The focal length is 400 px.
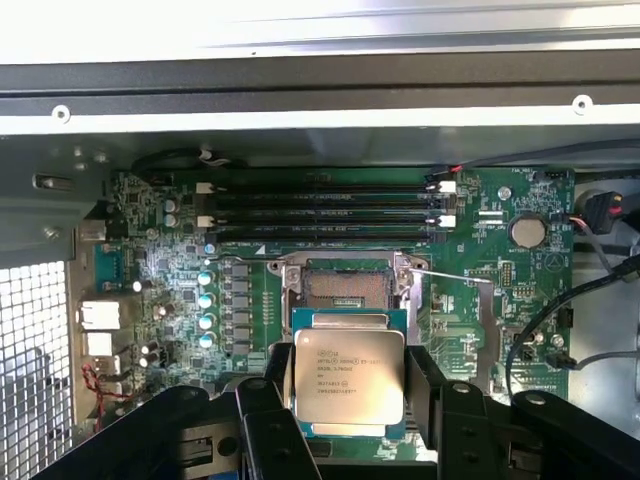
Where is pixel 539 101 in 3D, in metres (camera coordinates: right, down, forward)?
(0.057, -0.037, 0.101)

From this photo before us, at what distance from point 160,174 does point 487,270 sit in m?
0.224

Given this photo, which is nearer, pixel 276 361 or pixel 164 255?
pixel 276 361

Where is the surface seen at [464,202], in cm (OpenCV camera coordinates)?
(9.4, -2.7, 25.4)

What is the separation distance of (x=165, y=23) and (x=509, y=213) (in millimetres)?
274

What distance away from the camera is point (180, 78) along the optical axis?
10.4cm

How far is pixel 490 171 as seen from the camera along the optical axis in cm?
25.2

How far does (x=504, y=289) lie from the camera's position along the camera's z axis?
0.255 metres

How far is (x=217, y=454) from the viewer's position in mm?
98

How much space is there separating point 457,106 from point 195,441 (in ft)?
0.350

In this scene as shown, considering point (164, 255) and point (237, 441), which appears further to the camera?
point (164, 255)

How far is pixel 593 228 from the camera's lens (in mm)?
222

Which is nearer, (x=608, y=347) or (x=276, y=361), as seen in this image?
(x=276, y=361)

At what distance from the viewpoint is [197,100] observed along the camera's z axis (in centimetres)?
10.5

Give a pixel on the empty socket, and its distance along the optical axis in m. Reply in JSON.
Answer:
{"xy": [344, 289], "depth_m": 0.254}

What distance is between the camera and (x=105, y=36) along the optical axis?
0.282 m

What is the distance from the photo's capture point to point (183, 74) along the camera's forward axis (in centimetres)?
10.4

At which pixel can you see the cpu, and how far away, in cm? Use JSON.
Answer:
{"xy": [348, 376], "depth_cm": 14.1}

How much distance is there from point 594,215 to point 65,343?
1.040ft
